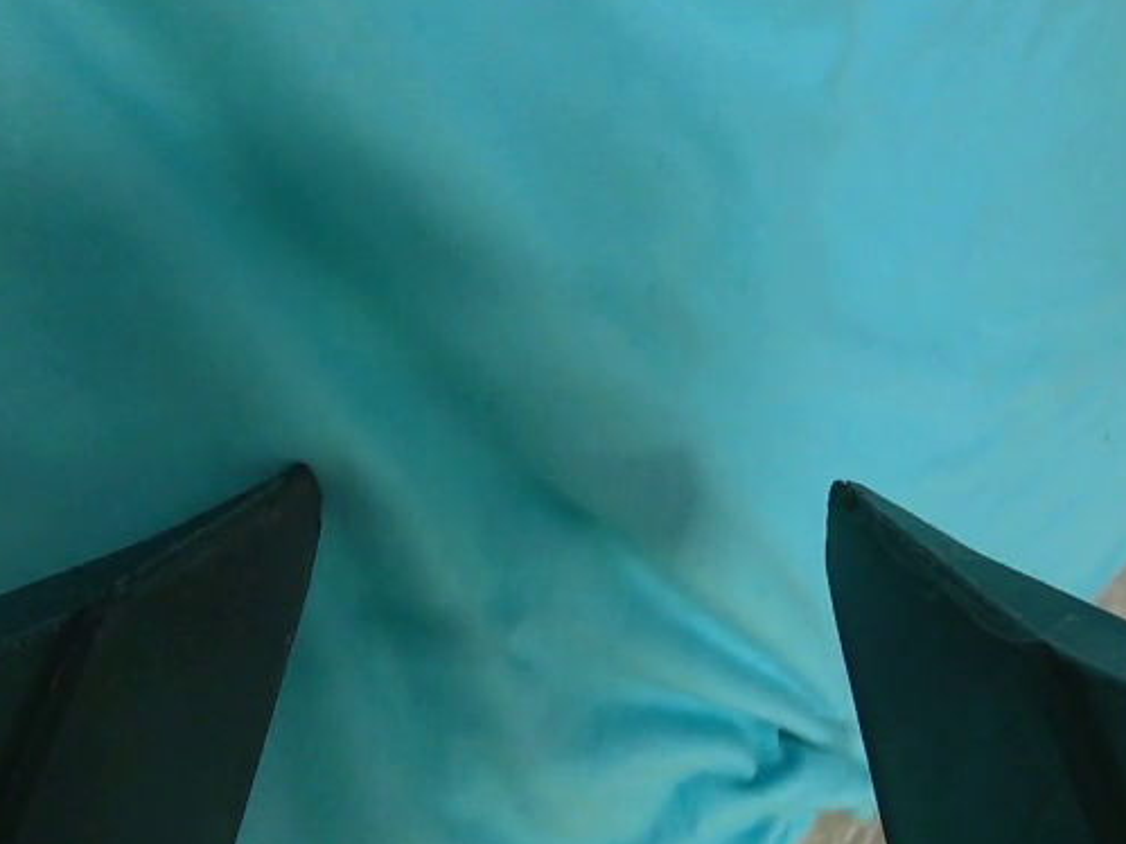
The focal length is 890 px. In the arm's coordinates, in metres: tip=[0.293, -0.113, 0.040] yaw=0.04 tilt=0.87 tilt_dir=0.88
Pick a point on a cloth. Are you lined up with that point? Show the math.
Cloth: pixel (599, 204)
Where the gripper would land, going straight down: (481, 449)
Gap right in the picture ≈ 0.026 m
Gap up in the picture ≈ 0.045 m
Picture right, in the arm's axes = (cos(yaw), sin(yaw)) = (cos(0.04), sin(0.04)) = (0.999, 0.040)
Picture up, in the arm's axes = (-sin(yaw), cos(yaw)) = (-0.040, 0.999)
Move = gap right × picture right + gap up × picture up = 0.026 × (0.999, 0.040) + 0.045 × (-0.040, 0.999) = (0.024, 0.046) m
Goal = tip + move = (0.293, -0.113) + (0.024, 0.046) = (0.317, -0.067) m
Distance to move = √(0.024² + 0.046²) = 0.052 m
Lined up (within 0.02 m)? 0.052 ≥ 0.02, so no
